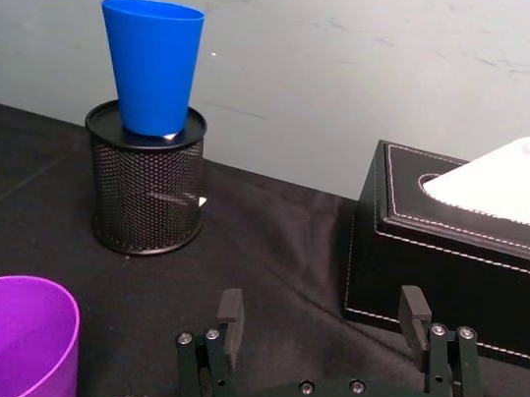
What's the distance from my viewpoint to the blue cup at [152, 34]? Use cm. Approximately 22.9 centimetres
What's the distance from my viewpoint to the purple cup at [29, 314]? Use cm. Approximately 17.4 centimetres
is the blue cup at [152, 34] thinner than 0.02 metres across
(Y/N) N
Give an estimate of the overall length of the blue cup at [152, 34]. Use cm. Approximately 9.3 centimetres
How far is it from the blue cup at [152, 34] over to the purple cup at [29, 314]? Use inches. Approximately 6.3 inches
